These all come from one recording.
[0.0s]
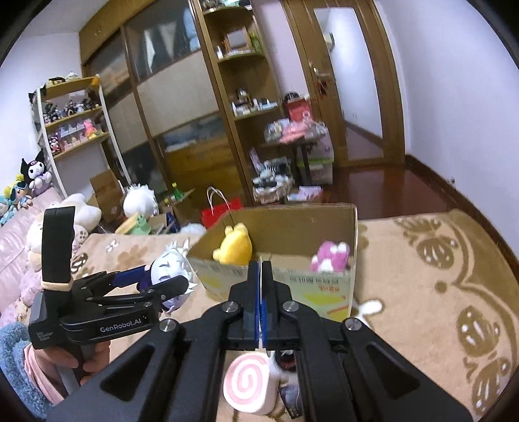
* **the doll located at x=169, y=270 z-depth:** 7.3 in
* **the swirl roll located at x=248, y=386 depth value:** 6.1 in
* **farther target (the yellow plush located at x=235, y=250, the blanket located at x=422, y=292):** The yellow plush
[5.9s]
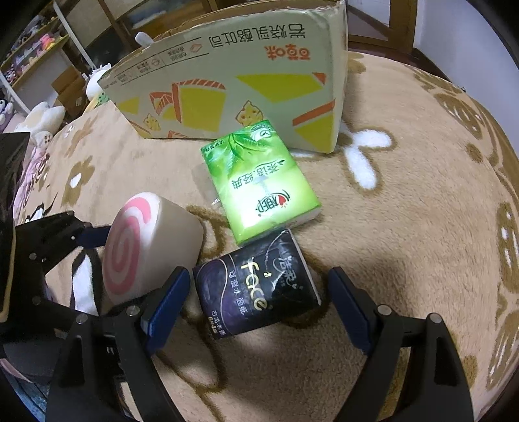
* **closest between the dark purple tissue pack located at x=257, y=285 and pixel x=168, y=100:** The dark purple tissue pack located at x=257, y=285
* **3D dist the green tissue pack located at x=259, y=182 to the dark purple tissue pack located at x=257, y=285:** 2.2 in
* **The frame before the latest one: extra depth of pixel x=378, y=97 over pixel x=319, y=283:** 46.8 in
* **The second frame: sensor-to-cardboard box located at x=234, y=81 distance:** 4.3 in
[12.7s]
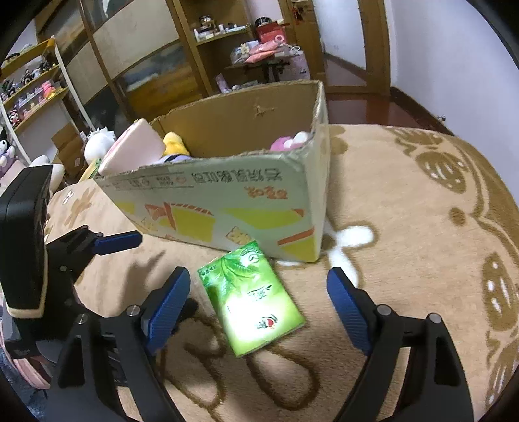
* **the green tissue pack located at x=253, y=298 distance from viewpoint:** 5.0 in
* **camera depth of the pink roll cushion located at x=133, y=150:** 6.7 in
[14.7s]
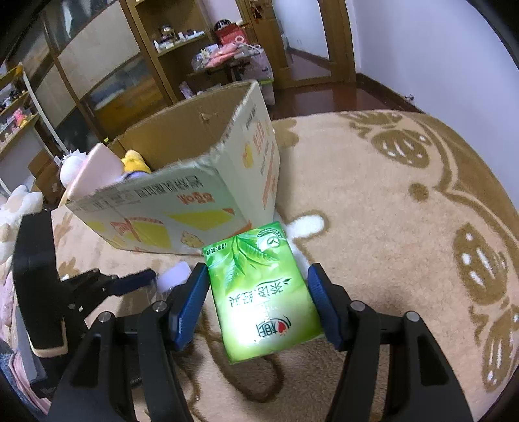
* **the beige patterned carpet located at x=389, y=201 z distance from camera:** 6.5 in
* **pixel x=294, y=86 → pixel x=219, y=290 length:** 76.5 in
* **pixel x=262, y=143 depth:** 6.6 in
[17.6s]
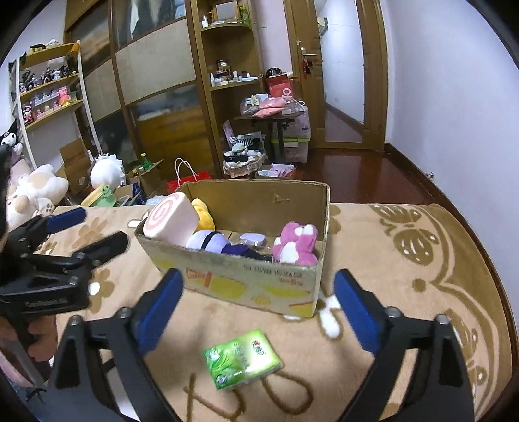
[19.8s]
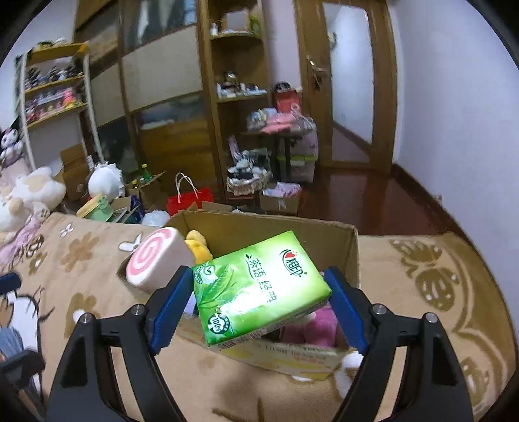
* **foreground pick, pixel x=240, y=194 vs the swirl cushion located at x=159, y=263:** The swirl cushion located at x=159, y=263
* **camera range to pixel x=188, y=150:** 51.8 in
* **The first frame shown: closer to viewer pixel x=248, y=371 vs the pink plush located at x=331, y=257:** Pixel x=248, y=371
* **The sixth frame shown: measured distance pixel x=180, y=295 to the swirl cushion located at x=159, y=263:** 4.0 in
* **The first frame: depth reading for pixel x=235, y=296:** 3.6 in
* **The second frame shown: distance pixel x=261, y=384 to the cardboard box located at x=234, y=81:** 7.8 in
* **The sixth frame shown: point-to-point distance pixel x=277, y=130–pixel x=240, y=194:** 18.0 in
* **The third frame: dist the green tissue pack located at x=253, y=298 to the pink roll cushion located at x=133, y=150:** 7.2 in
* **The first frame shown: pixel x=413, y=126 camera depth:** 52.1 in
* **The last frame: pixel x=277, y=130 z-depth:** 37.2 in
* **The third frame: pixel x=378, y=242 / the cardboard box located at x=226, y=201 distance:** 5.3 in
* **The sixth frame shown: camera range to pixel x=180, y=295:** 3.6 in
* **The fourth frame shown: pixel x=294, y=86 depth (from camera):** 61.4 in
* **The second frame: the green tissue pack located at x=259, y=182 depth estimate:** 4.4 in
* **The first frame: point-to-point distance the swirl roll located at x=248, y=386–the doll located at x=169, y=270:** 6.0 in
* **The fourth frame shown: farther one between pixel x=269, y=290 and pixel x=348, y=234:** Pixel x=348, y=234
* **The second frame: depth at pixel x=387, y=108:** 6.0 in
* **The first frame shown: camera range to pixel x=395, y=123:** 56.4 in
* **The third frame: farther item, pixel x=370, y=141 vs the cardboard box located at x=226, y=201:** Pixel x=370, y=141
